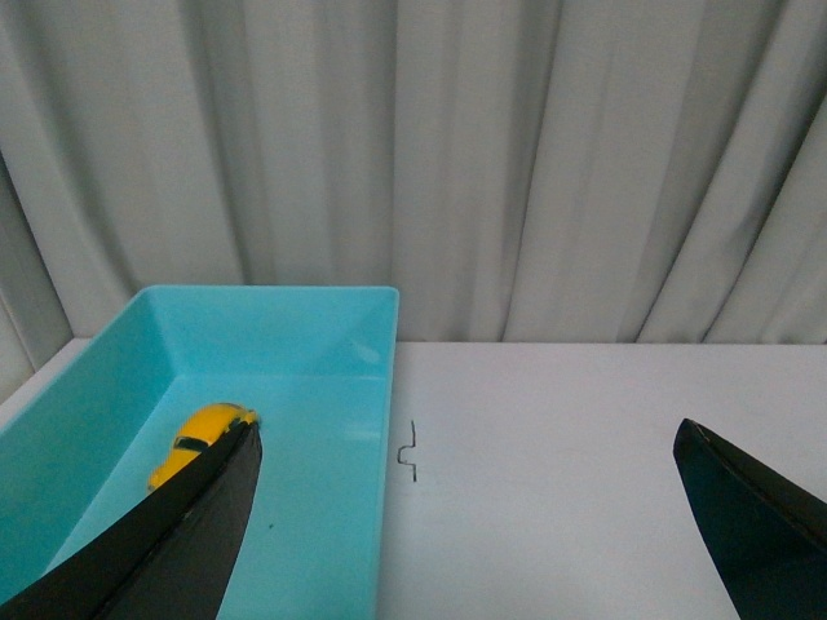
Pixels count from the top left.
(1) my fingertips and the yellow toy car, less than 20 inches apart? (Y/N)
Solution: Y
